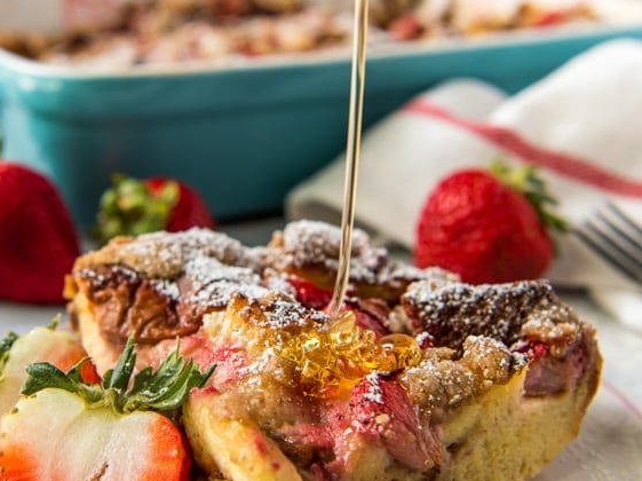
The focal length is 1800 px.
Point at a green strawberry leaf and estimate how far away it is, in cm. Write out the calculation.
Position in the image: (121, 383)
Opposite edges: (24, 383), (208, 380)
Span in the image = sqrt((208 - 24)**2 + (383 - 380)**2) = 184 px
Real span ~ 3.2 cm
Distance = focal length * real span / span in the image = 1800 * 3.2 / 184 = 31.3 cm
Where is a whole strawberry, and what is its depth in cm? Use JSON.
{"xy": [5, 236], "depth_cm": 45.6}
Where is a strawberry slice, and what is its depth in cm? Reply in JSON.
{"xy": [92, 463], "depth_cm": 30.6}
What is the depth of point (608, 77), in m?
0.497
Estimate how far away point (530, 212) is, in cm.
45.8
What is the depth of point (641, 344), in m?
0.439
